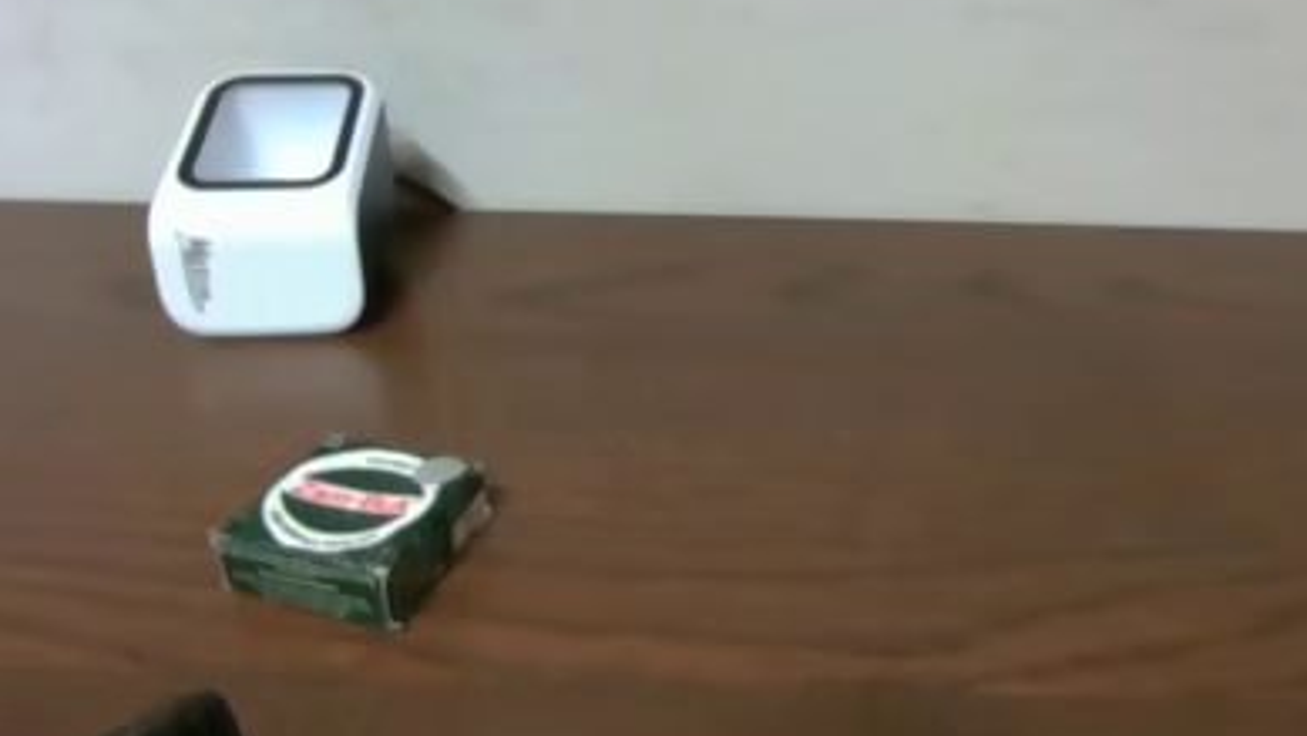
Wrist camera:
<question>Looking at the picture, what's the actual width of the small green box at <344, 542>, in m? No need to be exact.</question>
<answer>0.07</answer>
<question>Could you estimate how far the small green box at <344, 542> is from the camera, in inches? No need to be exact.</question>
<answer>13</answer>
